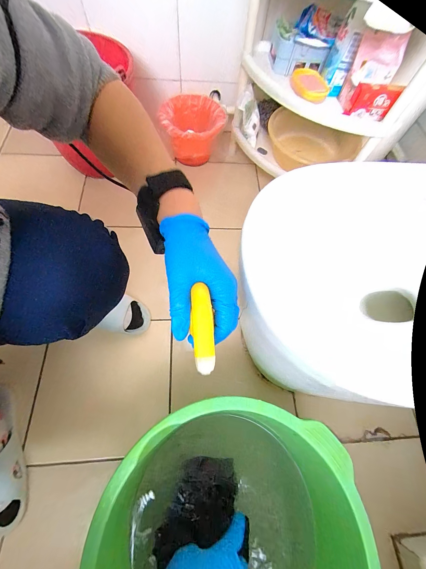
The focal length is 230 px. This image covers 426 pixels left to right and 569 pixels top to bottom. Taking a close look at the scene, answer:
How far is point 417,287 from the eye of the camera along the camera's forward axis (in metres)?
0.491

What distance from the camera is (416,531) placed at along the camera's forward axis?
0.484 m

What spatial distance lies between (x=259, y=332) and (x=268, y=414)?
0.204 m

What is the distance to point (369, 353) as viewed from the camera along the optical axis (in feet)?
1.514

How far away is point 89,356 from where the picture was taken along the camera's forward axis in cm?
59.9

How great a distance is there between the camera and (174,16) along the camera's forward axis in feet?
2.094

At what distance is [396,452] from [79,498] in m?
0.694

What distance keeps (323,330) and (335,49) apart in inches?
25.28

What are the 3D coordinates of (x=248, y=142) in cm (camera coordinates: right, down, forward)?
(11.7, -46.8, 77.7)

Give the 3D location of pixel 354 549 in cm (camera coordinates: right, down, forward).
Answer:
(20.8, 38.7, 34.4)

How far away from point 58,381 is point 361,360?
68.4 cm

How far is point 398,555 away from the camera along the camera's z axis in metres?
0.463

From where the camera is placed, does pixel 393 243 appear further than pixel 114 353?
No

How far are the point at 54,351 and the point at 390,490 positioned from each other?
33.11 inches

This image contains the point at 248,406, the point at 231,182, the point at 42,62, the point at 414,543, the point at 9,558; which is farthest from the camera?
the point at 231,182

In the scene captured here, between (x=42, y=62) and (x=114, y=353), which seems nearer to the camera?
(x=42, y=62)

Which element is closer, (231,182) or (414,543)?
(414,543)

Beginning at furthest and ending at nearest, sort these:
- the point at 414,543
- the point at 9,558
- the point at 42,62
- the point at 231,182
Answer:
the point at 231,182 > the point at 414,543 > the point at 9,558 > the point at 42,62

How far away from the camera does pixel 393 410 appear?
55.7 centimetres

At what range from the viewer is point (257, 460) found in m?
0.441

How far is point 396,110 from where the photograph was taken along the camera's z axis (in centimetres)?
51.6

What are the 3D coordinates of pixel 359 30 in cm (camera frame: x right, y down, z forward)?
(29.6, -51.4, 47.5)

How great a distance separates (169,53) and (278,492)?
1177 mm
